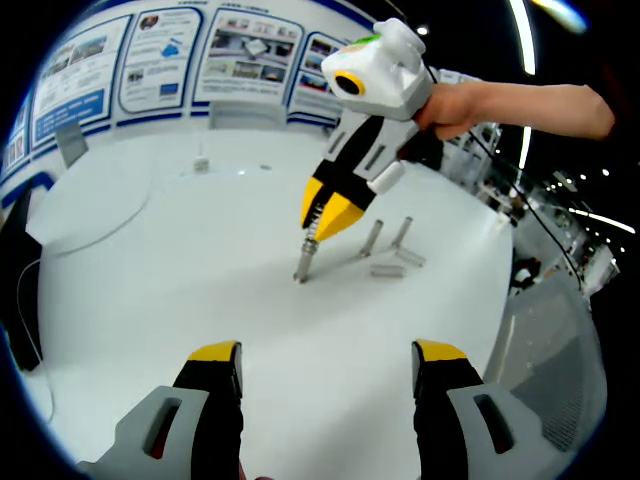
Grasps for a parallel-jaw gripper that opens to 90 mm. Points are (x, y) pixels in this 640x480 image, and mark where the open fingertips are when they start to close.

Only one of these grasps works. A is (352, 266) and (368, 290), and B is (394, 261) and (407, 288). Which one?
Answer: B

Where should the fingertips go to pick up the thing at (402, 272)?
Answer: [[380, 262], [396, 284]]

